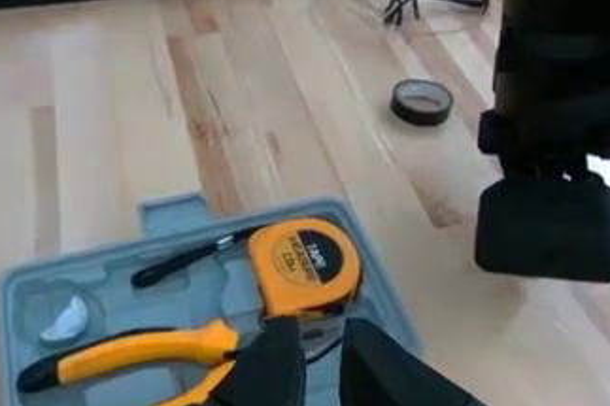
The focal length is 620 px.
The width of the tape measure located at (x=305, y=257) is 58 mm.
